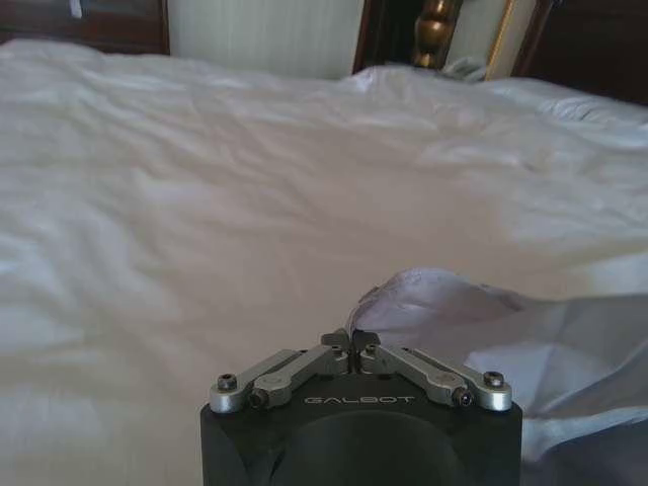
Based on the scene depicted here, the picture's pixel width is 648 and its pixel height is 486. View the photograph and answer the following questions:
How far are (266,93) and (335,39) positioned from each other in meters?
2.68

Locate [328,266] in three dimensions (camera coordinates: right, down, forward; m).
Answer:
(0.002, 0.019, 0.408)

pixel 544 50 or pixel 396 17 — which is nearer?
pixel 544 50

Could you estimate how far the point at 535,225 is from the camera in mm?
572

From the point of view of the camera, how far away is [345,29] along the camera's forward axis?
11.059 feet

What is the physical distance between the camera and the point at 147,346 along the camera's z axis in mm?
284

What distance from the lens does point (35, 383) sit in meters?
0.24

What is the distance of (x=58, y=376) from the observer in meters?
0.25

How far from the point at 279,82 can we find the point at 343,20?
2512 mm

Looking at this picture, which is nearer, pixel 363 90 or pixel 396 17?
pixel 363 90

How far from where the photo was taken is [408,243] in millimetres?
484

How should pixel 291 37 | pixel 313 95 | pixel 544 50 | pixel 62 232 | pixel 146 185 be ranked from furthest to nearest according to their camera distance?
pixel 291 37 > pixel 544 50 > pixel 313 95 > pixel 146 185 > pixel 62 232

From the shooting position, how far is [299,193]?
537 millimetres

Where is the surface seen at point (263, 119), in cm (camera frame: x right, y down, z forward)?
(-13.2, -27.0, 83.9)

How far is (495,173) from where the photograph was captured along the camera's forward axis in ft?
2.38

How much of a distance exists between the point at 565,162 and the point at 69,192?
0.84m

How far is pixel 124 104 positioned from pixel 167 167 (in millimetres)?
365

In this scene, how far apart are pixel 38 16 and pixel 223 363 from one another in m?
2.77

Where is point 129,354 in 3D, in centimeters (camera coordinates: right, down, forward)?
(-13.7, 7.4, 27.5)

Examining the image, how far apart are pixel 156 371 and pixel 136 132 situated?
1.642 ft

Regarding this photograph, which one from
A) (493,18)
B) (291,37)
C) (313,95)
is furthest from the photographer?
(291,37)

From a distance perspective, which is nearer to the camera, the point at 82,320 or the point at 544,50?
the point at 82,320

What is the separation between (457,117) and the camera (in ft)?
3.45
